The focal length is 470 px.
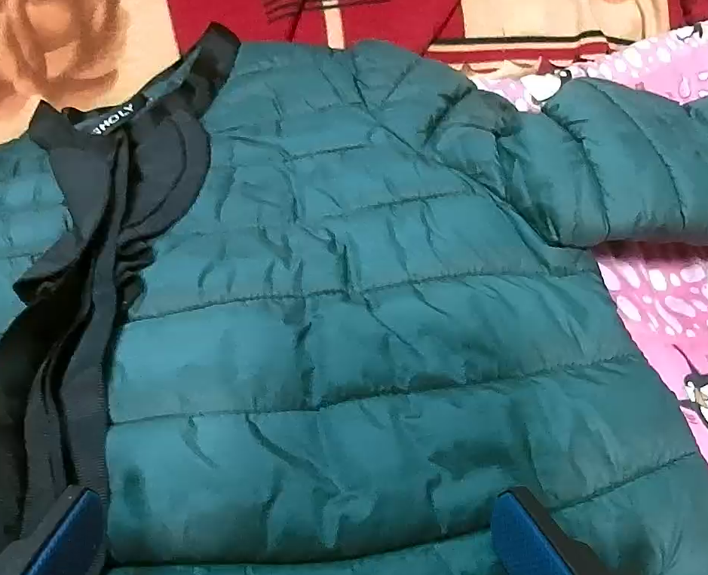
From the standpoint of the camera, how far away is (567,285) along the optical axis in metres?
0.18

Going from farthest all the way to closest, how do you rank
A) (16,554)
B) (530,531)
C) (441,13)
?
(441,13) > (530,531) > (16,554)

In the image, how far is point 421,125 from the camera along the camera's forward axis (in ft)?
0.84

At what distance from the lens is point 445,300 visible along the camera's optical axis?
0.17 m

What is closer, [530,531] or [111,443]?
[530,531]

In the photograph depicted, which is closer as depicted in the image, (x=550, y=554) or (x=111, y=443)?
(x=550, y=554)

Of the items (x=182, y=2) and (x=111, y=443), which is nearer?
(x=111, y=443)

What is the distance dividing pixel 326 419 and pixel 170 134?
21.1cm

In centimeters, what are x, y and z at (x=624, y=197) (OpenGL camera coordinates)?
(12.2, 4.4, -18.3)

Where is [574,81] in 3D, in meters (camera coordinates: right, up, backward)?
(0.148, 0.140, -0.264)

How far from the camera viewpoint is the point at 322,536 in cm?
10.9

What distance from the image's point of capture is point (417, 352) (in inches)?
6.10

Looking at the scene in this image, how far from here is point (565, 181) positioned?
19.3cm

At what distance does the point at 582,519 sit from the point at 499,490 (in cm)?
2.8

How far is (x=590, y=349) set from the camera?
0.16 metres

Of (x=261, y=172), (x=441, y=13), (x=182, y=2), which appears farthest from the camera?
(x=441, y=13)

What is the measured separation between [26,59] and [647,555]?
495 millimetres

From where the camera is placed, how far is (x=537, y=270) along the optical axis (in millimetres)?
189

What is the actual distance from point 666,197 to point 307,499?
20.0cm

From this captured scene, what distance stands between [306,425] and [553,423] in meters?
0.08

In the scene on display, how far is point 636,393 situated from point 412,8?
0.33 meters

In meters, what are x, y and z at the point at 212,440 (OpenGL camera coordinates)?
(-0.042, -0.045, -0.128)

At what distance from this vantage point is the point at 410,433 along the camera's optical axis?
0.13 metres
